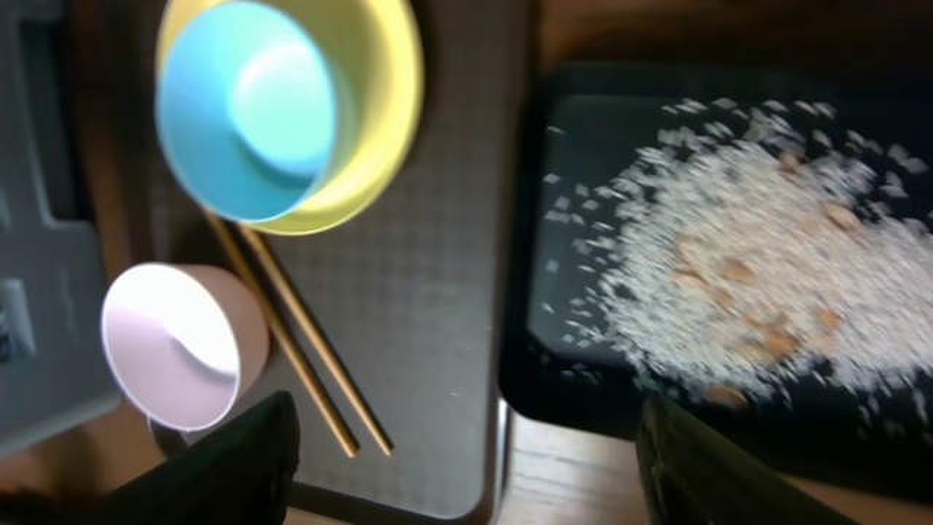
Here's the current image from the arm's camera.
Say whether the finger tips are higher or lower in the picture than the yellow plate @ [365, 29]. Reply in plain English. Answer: In the picture, the finger tips appear lower than the yellow plate @ [365, 29].
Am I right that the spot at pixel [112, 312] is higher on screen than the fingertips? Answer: Yes.
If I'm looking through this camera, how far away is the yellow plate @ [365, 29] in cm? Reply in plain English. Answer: That's 27.9 centimeters.
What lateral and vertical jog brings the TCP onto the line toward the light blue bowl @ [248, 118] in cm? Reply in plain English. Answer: Jog 14.4 centimeters left and 2.7 centimeters up.
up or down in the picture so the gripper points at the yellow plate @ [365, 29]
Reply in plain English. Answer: Up, in the image.
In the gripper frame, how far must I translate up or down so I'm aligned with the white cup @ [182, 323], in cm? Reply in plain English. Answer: It's 12.5 centimeters down in the gripper's frame.
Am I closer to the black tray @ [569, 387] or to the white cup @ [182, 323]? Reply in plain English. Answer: Nearer: the black tray
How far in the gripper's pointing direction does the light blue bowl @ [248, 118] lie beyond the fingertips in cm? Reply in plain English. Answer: It's 25.2 centimeters.
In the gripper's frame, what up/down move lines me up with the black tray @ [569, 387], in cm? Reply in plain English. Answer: The gripper should go 11.7 centimeters down.
